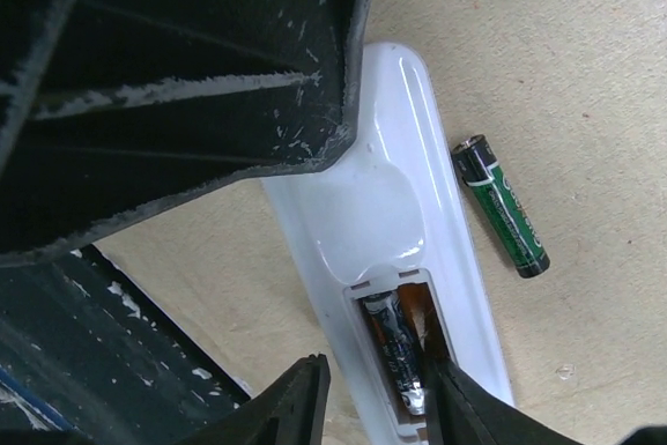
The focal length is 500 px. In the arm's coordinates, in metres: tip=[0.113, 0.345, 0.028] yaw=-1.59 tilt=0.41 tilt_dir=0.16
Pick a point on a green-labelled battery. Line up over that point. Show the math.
Green-labelled battery: pixel (472, 155)
Going straight down, the gripper lands at: (375, 354)
Offset right in the image: about 0.025 m
Offset up in the image: about 0.057 m
Image right, in the arm's axes = (cos(yaw), sin(yaw)) = (cos(-1.59), sin(-1.59)) = (-0.019, -1.000)
Image up, in the arm's axes = (-sin(yaw), cos(yaw)) = (1.000, -0.019)
Move = offset right * image right + offset up * image up = 0.025 * (-0.019, -1.000) + 0.057 * (1.000, -0.019) = (0.057, -0.026) m
Target = tip + move = (0.113, 0.345) + (0.057, -0.026) = (0.170, 0.319) m
Length of the move = sqrt(0.057^2 + (-0.026)^2) = 0.063 m
Lined up before moving (within 0.02 m)? 0.063 >= 0.02, so no
